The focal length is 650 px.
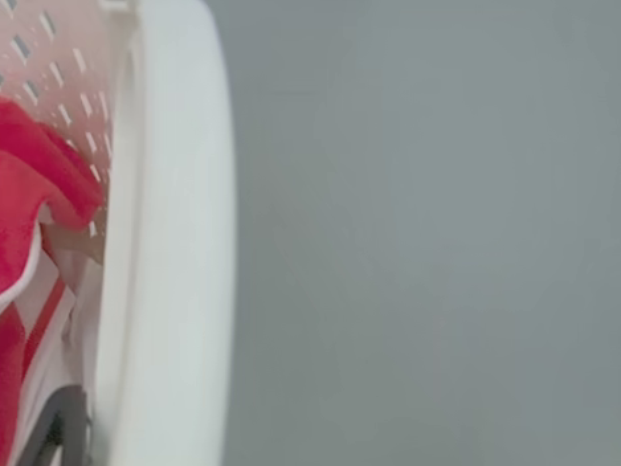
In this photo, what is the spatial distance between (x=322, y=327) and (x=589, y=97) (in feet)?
0.434

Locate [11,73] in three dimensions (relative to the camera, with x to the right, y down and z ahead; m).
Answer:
(-0.075, -0.042, 0.162)

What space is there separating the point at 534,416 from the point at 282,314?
0.087 meters

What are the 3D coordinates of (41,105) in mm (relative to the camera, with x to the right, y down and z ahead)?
(-68, -35, 166)

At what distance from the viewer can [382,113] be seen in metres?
0.273

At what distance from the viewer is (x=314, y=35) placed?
278 mm

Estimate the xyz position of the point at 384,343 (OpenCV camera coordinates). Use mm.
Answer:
(25, 38, 240)

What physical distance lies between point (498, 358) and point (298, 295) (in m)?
0.068

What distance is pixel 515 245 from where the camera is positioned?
26.2 centimetres

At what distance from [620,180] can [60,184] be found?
20.6cm

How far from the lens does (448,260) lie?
256mm

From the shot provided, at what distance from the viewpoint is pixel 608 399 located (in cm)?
24.3

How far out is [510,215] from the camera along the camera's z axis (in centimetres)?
26.6

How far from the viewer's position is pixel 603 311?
0.256 m

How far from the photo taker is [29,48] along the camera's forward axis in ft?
0.514

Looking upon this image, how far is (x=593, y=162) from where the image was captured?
0.914 ft
